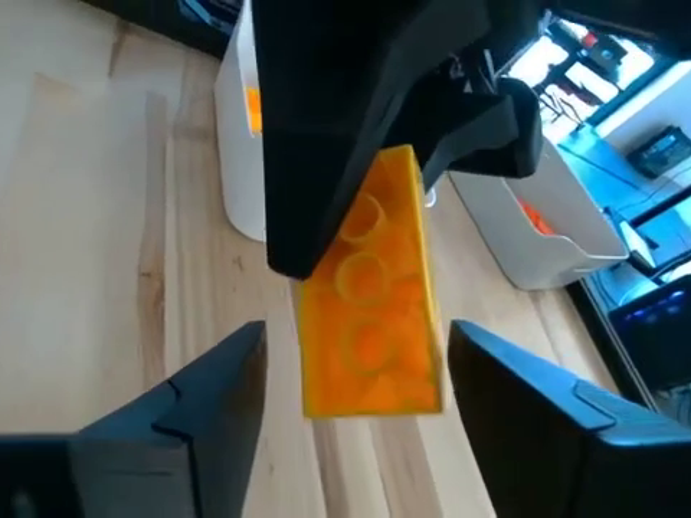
- Find the block and give the pixel. Format: JSON
- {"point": [370, 288]}
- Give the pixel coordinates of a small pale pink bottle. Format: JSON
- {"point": null}
